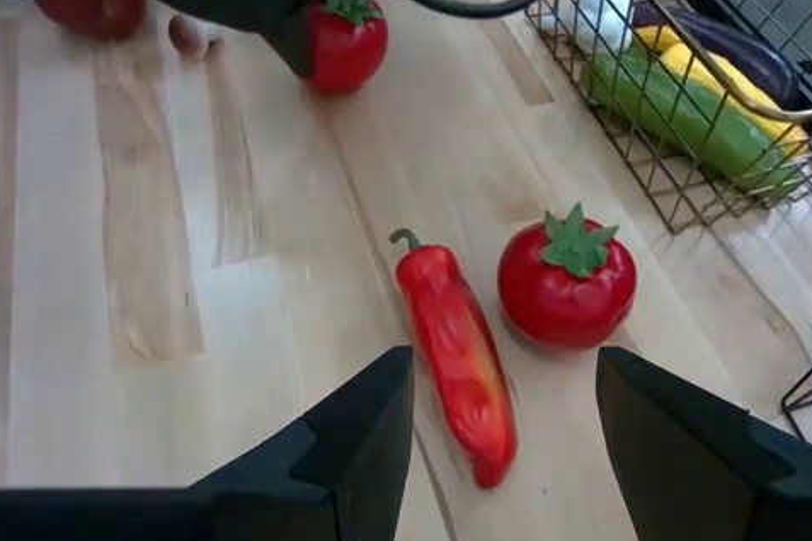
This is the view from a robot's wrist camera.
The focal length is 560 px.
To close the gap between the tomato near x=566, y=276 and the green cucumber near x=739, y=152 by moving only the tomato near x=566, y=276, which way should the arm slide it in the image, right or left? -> right
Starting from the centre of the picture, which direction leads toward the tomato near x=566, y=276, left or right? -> right
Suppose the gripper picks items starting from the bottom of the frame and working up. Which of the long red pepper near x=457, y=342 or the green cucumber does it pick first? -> the long red pepper
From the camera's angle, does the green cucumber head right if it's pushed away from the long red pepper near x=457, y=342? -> yes
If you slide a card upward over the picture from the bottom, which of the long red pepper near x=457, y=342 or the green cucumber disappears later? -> the green cucumber
